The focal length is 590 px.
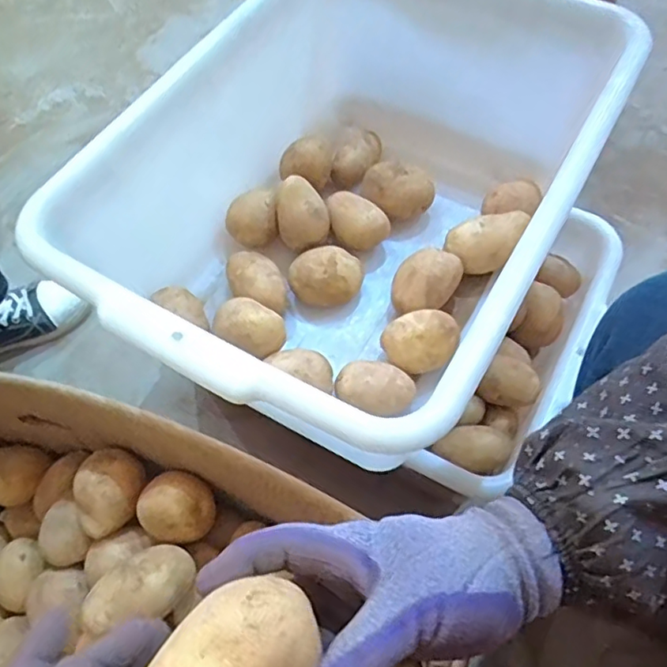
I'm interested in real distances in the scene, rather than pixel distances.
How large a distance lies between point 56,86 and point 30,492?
3.112 feet

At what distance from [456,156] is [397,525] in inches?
23.53

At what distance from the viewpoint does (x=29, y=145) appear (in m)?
1.146

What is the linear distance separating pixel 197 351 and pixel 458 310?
349 mm

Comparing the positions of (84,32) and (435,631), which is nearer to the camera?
(435,631)

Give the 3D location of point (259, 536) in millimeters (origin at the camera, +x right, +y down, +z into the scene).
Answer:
(-35, 95, 275)

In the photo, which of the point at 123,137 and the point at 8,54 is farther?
the point at 8,54

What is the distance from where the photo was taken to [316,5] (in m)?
0.680

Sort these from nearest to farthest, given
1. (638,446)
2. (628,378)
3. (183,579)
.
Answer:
(638,446), (628,378), (183,579)

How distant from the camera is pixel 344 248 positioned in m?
0.650

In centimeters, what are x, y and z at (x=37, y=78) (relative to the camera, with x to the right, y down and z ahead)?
(-60.3, -51.9, 119.9)

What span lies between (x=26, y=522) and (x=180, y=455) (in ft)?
0.765

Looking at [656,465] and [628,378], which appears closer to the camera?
[656,465]

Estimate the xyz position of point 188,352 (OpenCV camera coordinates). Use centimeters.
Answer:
(-9.7, 1.2, 39.2)

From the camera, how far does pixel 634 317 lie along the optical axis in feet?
1.249

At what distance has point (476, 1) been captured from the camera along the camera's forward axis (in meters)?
0.625

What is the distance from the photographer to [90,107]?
118.8 cm

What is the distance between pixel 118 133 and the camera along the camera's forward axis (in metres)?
0.510

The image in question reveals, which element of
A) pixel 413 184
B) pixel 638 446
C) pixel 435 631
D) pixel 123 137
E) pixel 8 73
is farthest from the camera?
pixel 8 73

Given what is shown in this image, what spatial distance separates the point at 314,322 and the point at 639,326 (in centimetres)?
34.0

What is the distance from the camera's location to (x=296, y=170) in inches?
26.90

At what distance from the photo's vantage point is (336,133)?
79.5 centimetres

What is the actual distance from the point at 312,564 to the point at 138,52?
1.267 m
